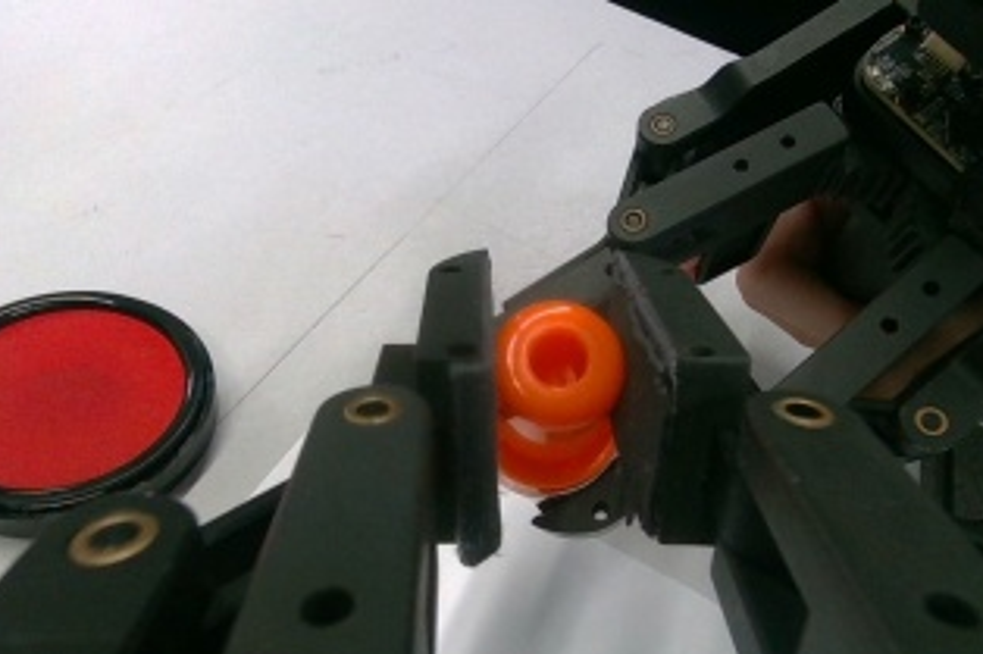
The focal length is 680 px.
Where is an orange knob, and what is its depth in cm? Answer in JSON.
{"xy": [555, 345], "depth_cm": 10.2}
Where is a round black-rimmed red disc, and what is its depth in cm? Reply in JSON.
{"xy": [54, 414], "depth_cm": 16.2}
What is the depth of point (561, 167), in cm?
30.1
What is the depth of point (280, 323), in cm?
21.0
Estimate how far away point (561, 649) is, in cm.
16.6
